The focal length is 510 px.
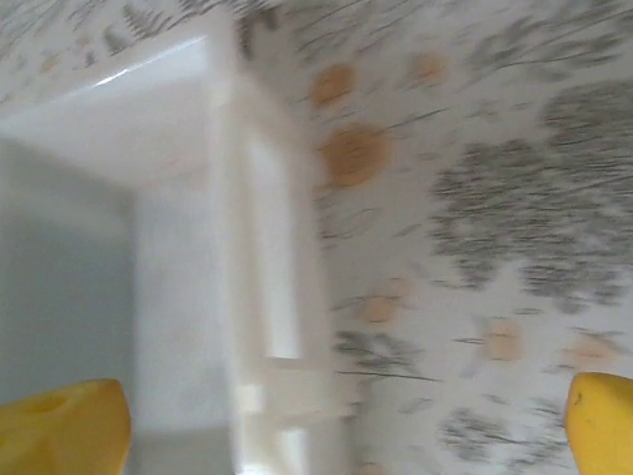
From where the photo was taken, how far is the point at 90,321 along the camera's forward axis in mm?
214

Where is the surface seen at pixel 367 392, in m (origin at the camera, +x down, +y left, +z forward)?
(0.058, -0.019, 0.195)

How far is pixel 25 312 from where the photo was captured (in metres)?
0.18

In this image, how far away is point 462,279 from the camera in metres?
0.19

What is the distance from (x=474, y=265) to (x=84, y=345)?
15.6 centimetres

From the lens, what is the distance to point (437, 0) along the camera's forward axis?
223mm

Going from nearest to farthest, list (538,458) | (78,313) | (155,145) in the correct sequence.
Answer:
1. (538,458)
2. (78,313)
3. (155,145)

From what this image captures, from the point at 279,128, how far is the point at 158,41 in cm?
5.8

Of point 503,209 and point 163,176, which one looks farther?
point 163,176

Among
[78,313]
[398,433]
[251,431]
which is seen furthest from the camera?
[78,313]

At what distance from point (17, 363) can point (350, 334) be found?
0.12m

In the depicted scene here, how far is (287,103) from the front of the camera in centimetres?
24.4

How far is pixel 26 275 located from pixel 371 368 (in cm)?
13.1

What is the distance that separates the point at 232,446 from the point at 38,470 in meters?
0.15

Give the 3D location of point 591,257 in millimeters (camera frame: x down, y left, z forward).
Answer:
(7, -96, 174)

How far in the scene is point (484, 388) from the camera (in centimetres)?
17.9

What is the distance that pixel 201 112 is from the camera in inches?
8.34

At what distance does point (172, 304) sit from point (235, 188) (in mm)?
108

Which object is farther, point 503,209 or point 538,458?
point 503,209

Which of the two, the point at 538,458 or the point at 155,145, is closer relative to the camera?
the point at 538,458

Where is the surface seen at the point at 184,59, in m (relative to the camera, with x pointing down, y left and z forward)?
(-0.064, 0.047, 0.181)

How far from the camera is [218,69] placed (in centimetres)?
16.4

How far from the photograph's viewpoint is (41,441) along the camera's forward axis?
0.07 m
